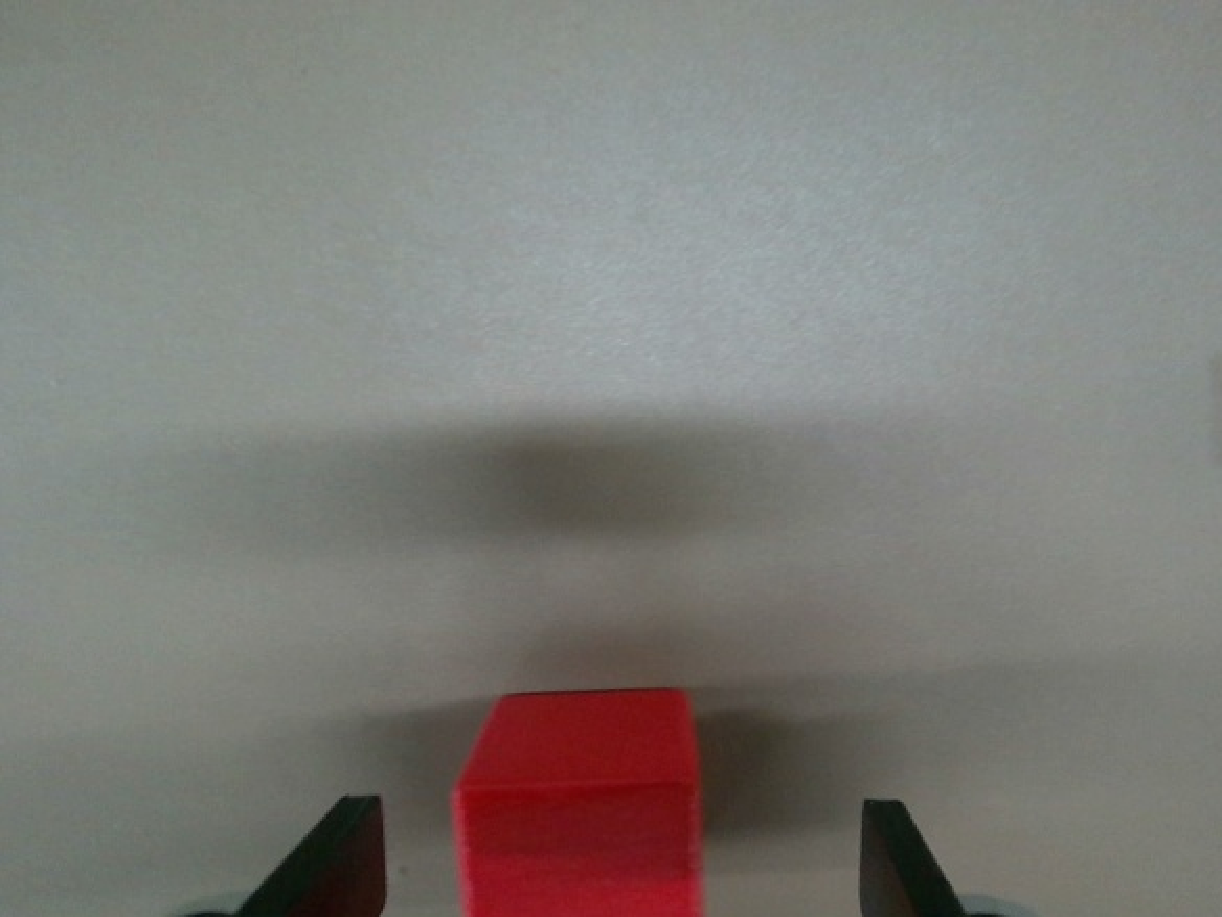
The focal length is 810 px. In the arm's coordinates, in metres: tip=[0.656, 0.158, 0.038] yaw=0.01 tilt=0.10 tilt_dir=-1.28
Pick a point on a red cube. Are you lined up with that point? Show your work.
Red cube: pixel (578, 790)
Spot straight below the gripper: (625, 818)
Gap right in the picture ≈ -0.009 m
Gap up in the picture ≈ 0.006 m
Picture right, in the arm's axes = (cos(yaw), sin(yaw)) = (cos(0.01), sin(0.01)) = (1.000, 0.010)
Picture up, in the arm's axes = (-sin(yaw), cos(yaw)) = (-0.010, 1.000)
Move = gap right · picture right + gap up · picture up = -0.009 · (1.000, 0.010) + 0.006 · (-0.010, 1.000) = (-0.009, 0.006) m
Goal = tip + move = (0.656, 0.158) + (-0.009, 0.006) = (0.647, 0.164) m
Length of the move = √((-0.009)² + 0.006²) = 0.011 m
Lined up (within 0.02 m)? 0.011 < 0.02, so yes
